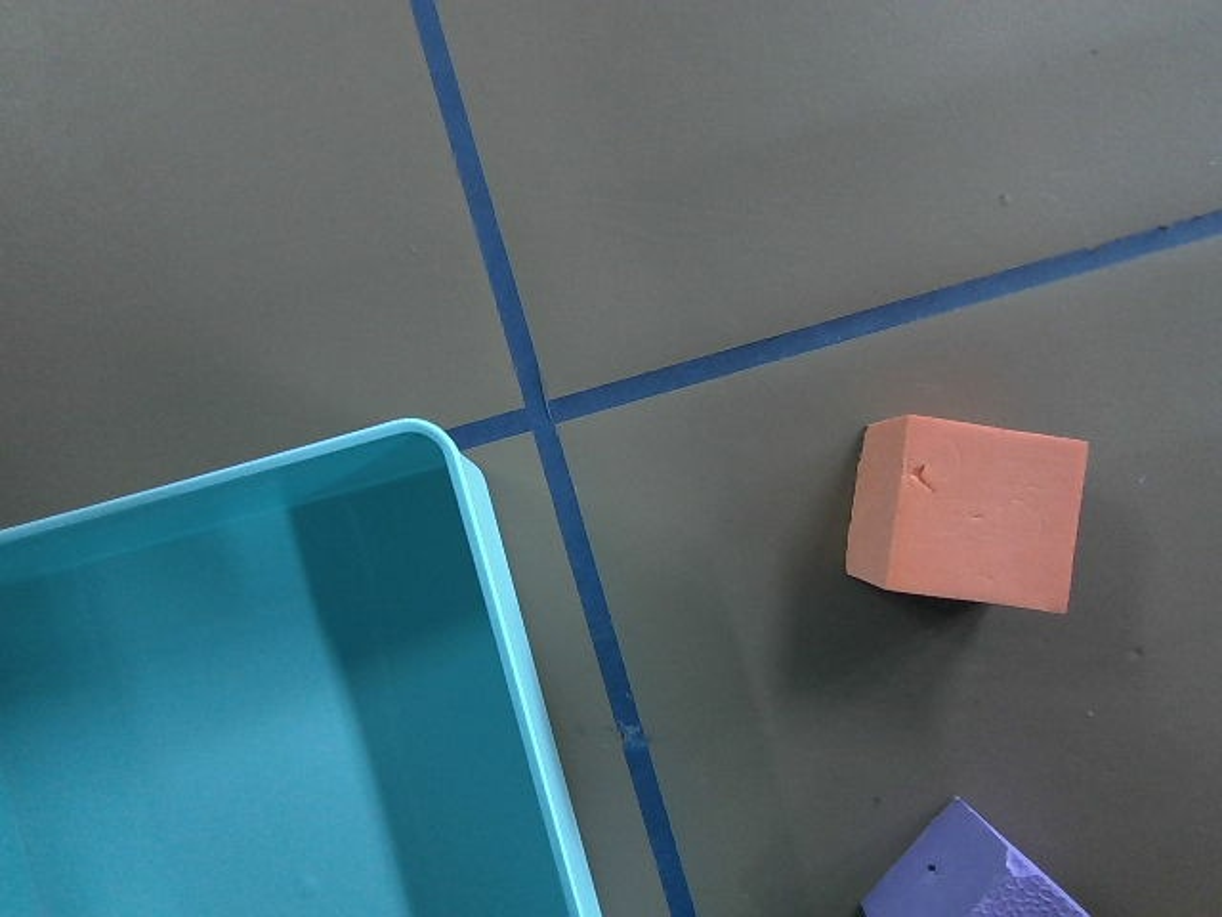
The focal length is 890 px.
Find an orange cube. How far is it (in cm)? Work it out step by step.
Position in the image: (965, 507)
Edges: (856, 496), (1075, 525)
Apparent span = √((1075 − 856)² + (525 − 496)²) = 221 px
Real span ≈ 7.8 cm
Distance = focal length × real span ÷ apparent span = 890 × 7.8 ÷ 221 = 31.4 cm
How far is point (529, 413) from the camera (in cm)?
36.6
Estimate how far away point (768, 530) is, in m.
0.36
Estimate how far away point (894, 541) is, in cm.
30.6
